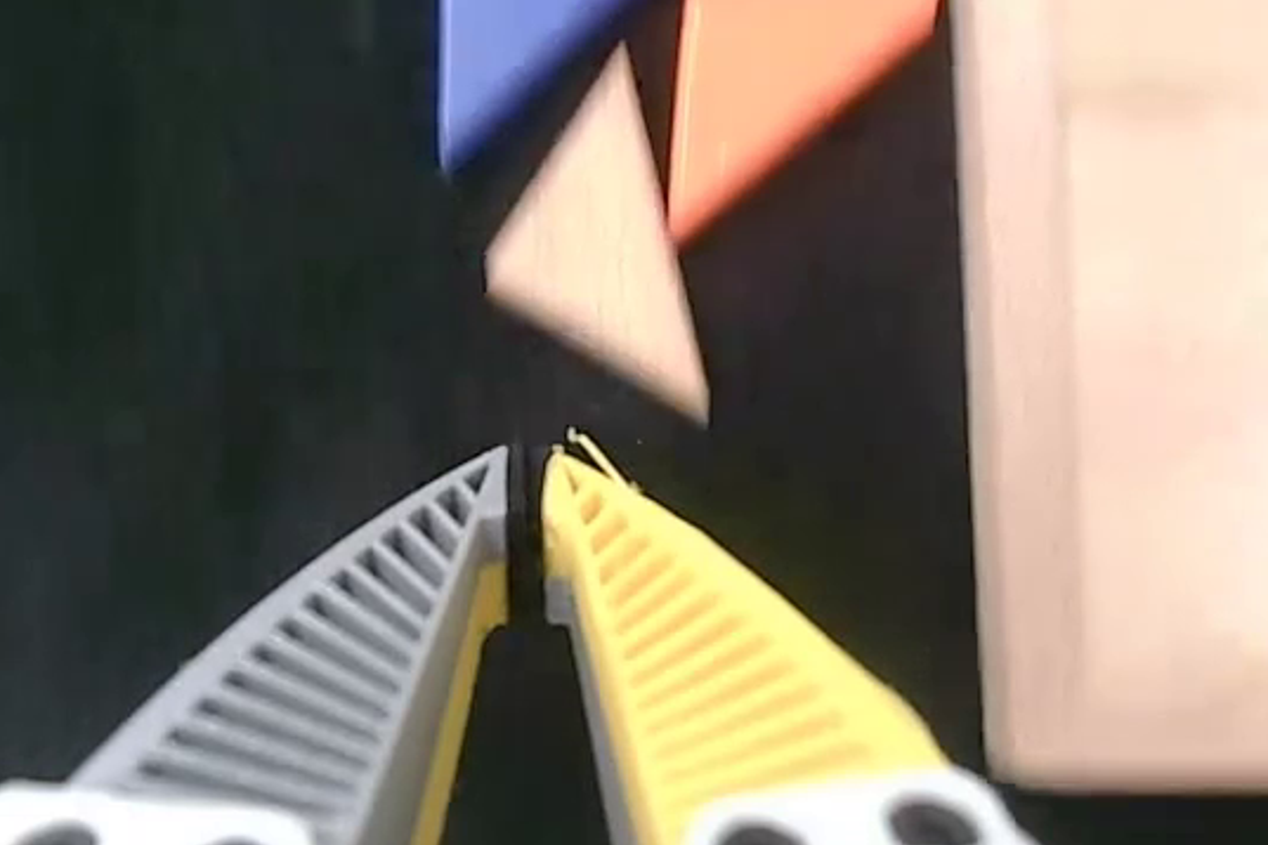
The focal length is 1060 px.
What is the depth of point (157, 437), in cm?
14.9
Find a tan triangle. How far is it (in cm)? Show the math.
Pixel: (596, 249)
Endpoints: (488, 276), (664, 233)
Size in pixels = sqrt((664 - 488)**2 + (276 - 233)**2) = 181 px
Actual size ~ 2.6 cm
Distance = focal length * actual size / size in pixels = 1060 * 2.6 / 181 = 15.2 cm
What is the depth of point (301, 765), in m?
0.081
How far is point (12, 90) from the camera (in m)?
0.158
